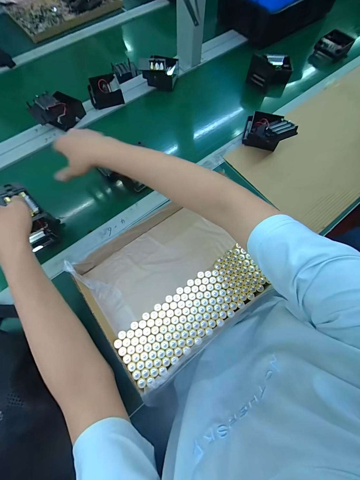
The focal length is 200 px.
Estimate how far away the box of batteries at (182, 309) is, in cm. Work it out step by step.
Edge pixels: (105, 337), (246, 252)
True size ≈ 32.5 cm
Size in the image = √((246 - 105)² + (337 - 252)²) = 165 px
Depth = focal length × true size / size in the image = 200 × 32.5 / 165 = 39.4 cm
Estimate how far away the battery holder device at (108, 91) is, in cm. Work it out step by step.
Edge pixels: (101, 75), (109, 107)
True size ≈ 10.0 cm
Size in the image = √((109 - 101)² + (107 - 75)²) = 33 px
Depth = focal length × true size / size in the image = 200 × 10.0 / 33 = 60.6 cm
